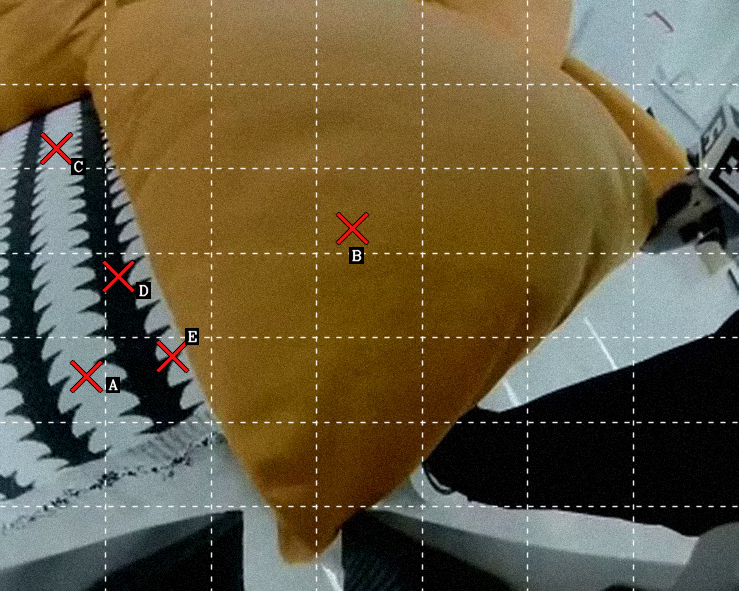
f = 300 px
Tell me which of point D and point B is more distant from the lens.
Point D is the farther one.

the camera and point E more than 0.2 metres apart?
no

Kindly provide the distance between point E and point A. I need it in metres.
Close to 0.049 metres.

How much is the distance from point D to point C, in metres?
roughly 0.185 metres

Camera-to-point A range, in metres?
I'd estimate 0.105 metres.

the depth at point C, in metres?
0.174 metres or so.

